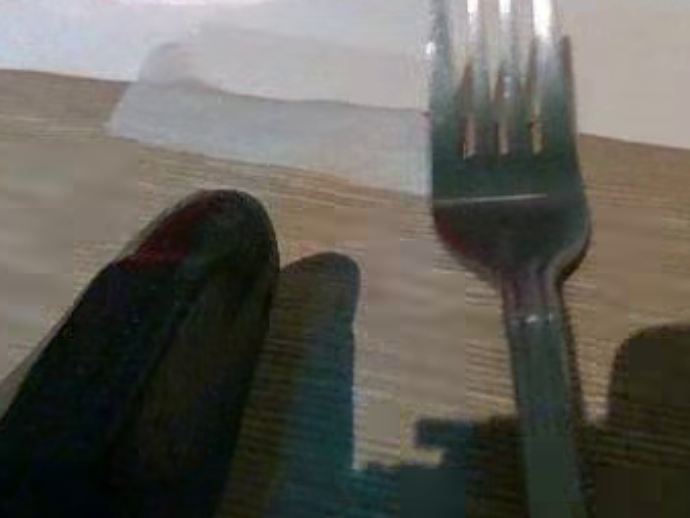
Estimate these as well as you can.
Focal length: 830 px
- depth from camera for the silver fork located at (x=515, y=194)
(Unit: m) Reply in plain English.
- Measured from the camera, the silver fork located at (x=515, y=194) is 0.132 m away.
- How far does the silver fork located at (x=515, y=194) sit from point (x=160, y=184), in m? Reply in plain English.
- distance from point (x=160, y=184) to the silver fork located at (x=515, y=194) is roughly 0.062 m
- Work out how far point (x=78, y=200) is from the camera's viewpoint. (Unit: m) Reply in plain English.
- The image puts point (x=78, y=200) at a depth of 0.148 m.
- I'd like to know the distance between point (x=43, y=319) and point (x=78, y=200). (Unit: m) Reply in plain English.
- Measured in 3D, the distance from point (x=43, y=319) to point (x=78, y=200) is 0.026 m.
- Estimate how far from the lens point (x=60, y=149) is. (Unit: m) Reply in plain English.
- The scene depth at point (x=60, y=149) is 0.159 m.
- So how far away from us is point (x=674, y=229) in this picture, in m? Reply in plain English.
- Seen from the camera, point (x=674, y=229) lies at a depth of 0.124 m.
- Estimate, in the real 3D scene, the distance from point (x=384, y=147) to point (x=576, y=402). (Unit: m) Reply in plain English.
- Taking depth into account, point (x=384, y=147) and point (x=576, y=402) are 0.061 m apart.
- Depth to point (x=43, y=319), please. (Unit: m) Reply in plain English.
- The range from the camera to point (x=43, y=319) is 0.130 m.
